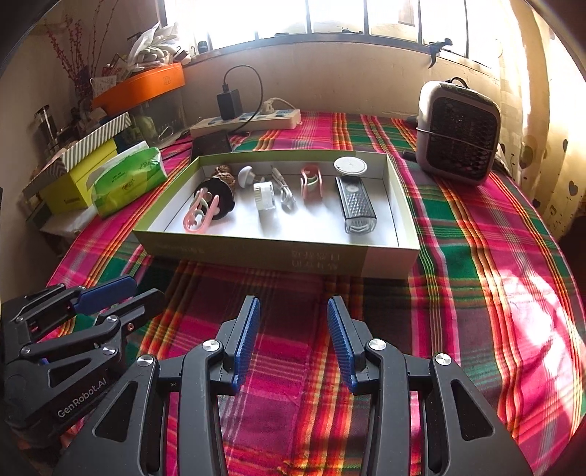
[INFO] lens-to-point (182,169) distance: 32.7 cm
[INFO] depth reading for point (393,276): 15.3 cm
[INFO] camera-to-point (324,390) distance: 11.1 cm
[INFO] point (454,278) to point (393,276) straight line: 5.9 cm
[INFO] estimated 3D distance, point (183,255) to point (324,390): 15.3 cm
